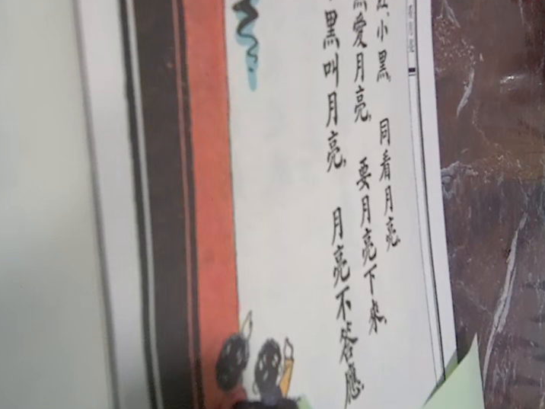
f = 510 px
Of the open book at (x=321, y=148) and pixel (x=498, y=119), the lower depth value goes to the open book at (x=321, y=148).
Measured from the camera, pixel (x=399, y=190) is 0.162 meters away.
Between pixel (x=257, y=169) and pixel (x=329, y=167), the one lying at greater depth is pixel (x=329, y=167).
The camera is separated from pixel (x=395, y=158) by 0.159 meters.
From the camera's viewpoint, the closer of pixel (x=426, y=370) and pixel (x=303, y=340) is pixel (x=303, y=340).
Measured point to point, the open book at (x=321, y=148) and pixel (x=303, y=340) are 0.041 meters apart.
